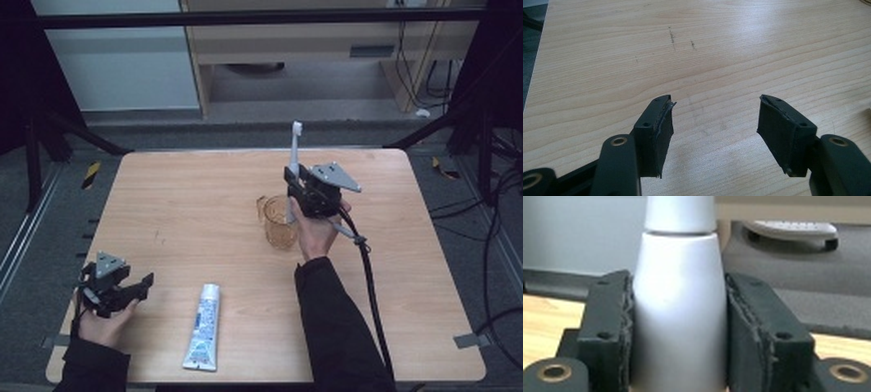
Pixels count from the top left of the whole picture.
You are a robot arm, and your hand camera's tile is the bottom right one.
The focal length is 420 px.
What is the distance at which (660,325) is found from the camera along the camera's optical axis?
0.093 metres

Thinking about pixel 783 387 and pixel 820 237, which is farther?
pixel 820 237

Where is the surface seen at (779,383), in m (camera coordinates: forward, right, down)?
(0.079, 0.015, 0.016)

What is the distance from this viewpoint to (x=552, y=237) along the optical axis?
157.7 cm

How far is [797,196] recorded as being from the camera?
123.6 centimetres

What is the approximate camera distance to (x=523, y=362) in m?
0.380

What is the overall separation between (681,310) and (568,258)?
160.5 centimetres

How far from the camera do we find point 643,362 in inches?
3.77

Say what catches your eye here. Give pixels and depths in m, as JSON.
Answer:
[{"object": "toothbrush handle", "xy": [678, 339], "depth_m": 0.094}]

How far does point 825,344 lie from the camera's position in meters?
0.379

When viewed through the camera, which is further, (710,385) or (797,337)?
(710,385)

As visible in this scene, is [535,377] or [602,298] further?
[602,298]

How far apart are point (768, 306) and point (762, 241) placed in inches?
70.07

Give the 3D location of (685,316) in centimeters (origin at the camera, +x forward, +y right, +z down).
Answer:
(9.3, -0.3, 0.5)

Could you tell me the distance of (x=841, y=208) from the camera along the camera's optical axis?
3.986 ft

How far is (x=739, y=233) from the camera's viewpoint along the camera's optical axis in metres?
1.927

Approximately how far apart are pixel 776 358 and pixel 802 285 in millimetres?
1472

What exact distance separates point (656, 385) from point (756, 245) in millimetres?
1757
